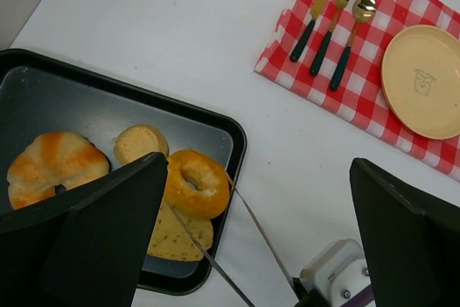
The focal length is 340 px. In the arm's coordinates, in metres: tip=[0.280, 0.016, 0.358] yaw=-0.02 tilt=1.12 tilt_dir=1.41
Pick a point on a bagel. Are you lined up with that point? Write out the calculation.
Bagel: pixel (196, 183)
Where the gripper would land, going straight down: (198, 185)
Gap right in the picture ≈ -0.002 m
Gap up in the picture ≈ 0.003 m
Picture right, in the arm's axes = (cos(yaw), sin(yaw)) = (cos(-0.02), sin(-0.02)) = (1.000, -0.020)
Picture up, in the arm's axes = (-sin(yaw), cos(yaw)) = (0.020, 1.000)
Move = gap right × picture right + gap up × picture up = -0.002 × (1.000, -0.020) + 0.003 × (0.020, 1.000) = (-0.002, 0.003) m
Goal = tip + move = (0.280, 0.016) + (-0.002, 0.003) = (0.278, 0.019) m
Distance to move = √((-0.002)² + 0.003²) = 0.004 m
Lined up (within 0.02 m)? 0.004 < 0.02, so yes
